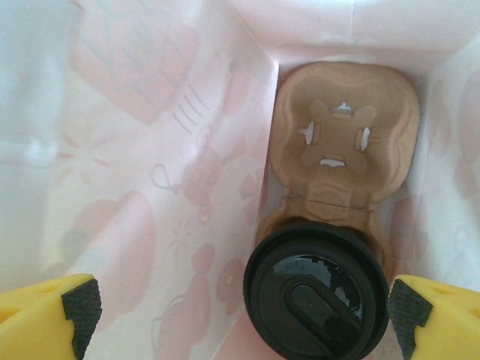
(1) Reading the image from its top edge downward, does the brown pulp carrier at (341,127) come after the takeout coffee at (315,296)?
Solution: no
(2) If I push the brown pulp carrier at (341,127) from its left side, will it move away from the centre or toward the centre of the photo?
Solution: away from the centre
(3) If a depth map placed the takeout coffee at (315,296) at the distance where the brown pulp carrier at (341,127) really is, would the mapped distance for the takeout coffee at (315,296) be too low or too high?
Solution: too high
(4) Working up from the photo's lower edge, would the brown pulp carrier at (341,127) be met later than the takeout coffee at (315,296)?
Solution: yes
